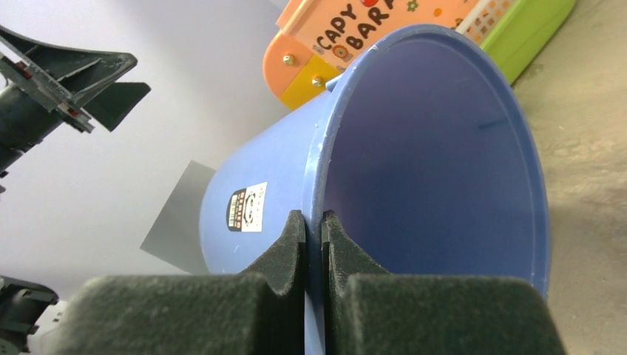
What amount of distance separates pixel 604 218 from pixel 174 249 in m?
0.588

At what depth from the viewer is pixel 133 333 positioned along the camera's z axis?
3.1cm

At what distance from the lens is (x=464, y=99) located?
0.667 feet

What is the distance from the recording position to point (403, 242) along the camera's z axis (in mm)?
233

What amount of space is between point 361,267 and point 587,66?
1.189 feet

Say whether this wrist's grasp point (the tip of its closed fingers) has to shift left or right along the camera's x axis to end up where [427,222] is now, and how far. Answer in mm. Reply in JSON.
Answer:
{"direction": "right", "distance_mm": 80}

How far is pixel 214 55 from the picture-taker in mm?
832

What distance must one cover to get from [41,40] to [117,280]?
952mm

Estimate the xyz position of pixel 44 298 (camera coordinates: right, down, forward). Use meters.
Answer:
(-0.434, 0.184, 0.498)

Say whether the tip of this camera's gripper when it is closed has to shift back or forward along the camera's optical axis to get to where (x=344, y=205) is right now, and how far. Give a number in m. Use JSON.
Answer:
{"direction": "forward", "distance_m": 0.083}

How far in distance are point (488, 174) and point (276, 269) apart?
0.189 meters

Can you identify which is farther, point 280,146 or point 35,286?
point 35,286

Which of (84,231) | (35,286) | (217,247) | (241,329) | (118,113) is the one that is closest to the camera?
(241,329)

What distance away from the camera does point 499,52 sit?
0.345 m

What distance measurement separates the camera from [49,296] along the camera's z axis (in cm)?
50.4

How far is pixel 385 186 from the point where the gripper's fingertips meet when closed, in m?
0.098

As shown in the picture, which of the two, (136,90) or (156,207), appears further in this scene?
(156,207)

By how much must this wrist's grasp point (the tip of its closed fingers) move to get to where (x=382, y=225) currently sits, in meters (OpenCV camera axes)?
(0.048, 0.017, 0.086)

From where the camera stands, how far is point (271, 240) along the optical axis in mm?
142

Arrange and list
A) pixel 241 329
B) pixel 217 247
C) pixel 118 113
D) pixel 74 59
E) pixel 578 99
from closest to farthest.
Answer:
pixel 241 329 < pixel 217 247 < pixel 578 99 < pixel 74 59 < pixel 118 113

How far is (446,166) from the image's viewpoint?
22.4 centimetres

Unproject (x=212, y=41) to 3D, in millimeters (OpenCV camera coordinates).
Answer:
(-279, -366, 829)

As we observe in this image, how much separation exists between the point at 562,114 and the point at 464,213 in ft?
0.583

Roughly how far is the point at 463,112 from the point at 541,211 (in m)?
0.081

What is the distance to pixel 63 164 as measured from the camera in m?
0.723

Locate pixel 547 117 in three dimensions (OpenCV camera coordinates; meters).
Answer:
(0.229, -0.065, 0.316)

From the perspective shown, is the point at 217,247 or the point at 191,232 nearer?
the point at 217,247
